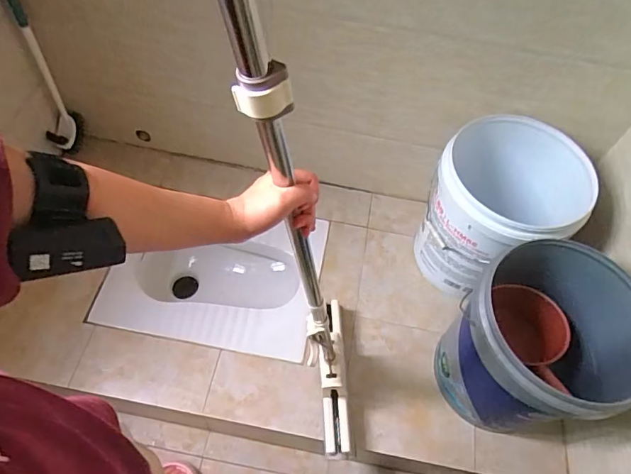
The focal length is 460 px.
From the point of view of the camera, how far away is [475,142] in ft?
3.412

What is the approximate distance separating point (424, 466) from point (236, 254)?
71.0 cm

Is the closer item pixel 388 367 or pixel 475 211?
pixel 475 211

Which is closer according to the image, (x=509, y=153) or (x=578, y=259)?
(x=578, y=259)

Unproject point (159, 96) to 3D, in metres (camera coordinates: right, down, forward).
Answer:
(-0.391, -0.351, 1.157)

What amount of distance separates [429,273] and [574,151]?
16.72 inches

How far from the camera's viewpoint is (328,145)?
1161mm

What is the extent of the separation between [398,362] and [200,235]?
2.531 feet

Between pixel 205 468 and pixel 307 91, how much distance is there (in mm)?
896

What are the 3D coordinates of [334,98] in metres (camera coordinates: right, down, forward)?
(0.043, -0.315, 1.052)

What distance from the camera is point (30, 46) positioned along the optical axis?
1.043 meters

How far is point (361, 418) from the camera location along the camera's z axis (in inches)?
39.64

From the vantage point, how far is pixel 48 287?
1.067 metres

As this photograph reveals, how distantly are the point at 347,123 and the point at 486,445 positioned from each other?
789 millimetres

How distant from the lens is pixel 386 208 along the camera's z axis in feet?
4.262

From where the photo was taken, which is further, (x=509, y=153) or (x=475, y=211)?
(x=509, y=153)

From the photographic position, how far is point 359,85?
1.011 m

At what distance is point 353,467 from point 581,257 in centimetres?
68.3

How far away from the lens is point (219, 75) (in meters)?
1.050

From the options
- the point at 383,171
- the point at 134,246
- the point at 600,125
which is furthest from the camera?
the point at 383,171

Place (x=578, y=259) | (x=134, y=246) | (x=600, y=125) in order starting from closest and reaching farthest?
(x=134, y=246)
(x=578, y=259)
(x=600, y=125)

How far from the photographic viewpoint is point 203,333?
3.488 ft

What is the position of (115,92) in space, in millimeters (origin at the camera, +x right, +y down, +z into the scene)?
(-504, -364, 1164)
